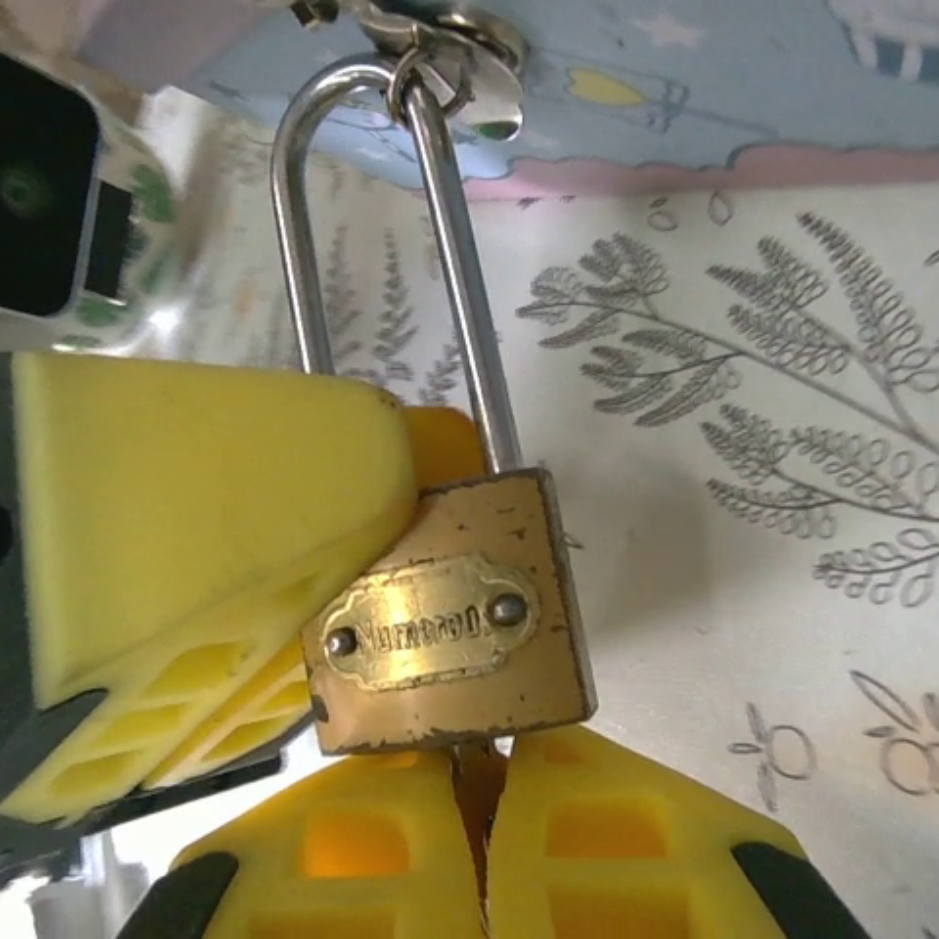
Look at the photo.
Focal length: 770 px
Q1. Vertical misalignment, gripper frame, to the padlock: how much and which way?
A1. Move 2.4 centimetres up.

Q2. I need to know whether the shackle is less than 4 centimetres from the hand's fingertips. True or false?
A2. False

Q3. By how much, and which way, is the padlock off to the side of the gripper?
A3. 0.3 centimetres left to line up with the padlock.

